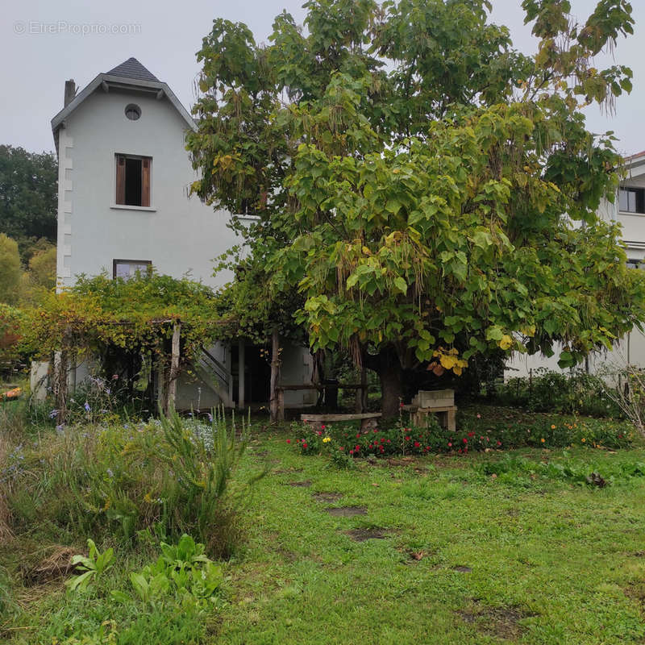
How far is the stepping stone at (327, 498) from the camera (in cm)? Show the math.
Edges: (313, 496), (341, 497)
Physical size: about 30.7 cm
Size in pixels = sqrt((341 - 313)^2 + (497 - 496)^2) = 28 px
Focal length: about 590 px
Distance from the camera = focal length * physical size / size in pixels = 590 * 30.7 / 28 = 646.9 cm
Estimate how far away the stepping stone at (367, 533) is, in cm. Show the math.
Edges: (349, 535), (386, 532)
Physical size: about 33.0 cm
Size in pixels = sqrt((386 - 349)^2 + (535 - 532)^2) = 37 px
Distance from the camera = focal length * physical size / size in pixels = 590 * 33.0 / 37 = 526.2 cm
